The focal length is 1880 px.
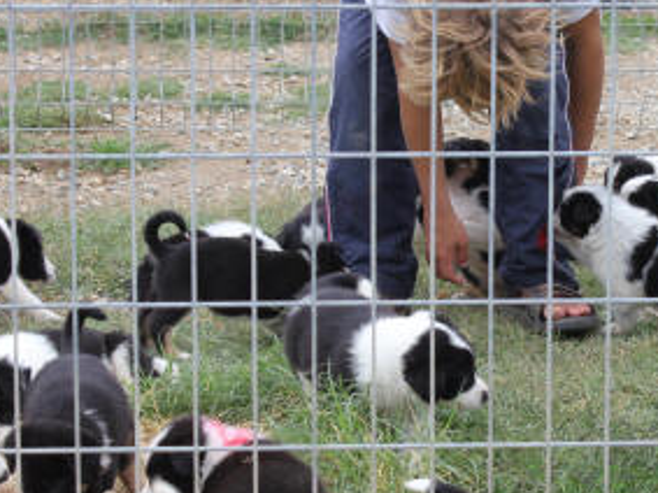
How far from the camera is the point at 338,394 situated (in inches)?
205

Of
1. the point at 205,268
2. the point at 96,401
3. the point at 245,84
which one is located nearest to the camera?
the point at 96,401

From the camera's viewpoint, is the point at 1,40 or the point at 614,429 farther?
the point at 1,40

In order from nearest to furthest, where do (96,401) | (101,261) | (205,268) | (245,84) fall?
1. (96,401)
2. (205,268)
3. (101,261)
4. (245,84)

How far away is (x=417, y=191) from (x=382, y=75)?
0.67m

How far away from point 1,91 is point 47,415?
5.50 meters

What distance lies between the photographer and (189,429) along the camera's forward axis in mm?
4393

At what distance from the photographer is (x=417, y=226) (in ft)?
23.3

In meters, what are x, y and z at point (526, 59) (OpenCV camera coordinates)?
(0.44, -0.42, 4.20)

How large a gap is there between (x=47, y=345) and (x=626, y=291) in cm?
227

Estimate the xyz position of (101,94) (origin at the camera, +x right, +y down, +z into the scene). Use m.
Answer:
(-1.20, -0.80, 10.04)

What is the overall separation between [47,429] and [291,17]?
719cm

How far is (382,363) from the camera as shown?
5238 mm

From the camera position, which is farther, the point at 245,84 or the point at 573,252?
the point at 245,84

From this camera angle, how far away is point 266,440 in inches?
179

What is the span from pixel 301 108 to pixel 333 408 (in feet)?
15.0

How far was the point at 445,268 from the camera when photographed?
18.5 feet

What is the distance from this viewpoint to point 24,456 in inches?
167

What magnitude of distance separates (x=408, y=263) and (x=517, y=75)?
2367 millimetres

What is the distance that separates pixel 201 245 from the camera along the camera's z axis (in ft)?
20.1

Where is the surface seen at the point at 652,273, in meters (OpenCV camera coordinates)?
(1.13, 0.09, 6.52)

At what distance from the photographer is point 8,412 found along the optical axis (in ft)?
16.6

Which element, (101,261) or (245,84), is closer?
(101,261)
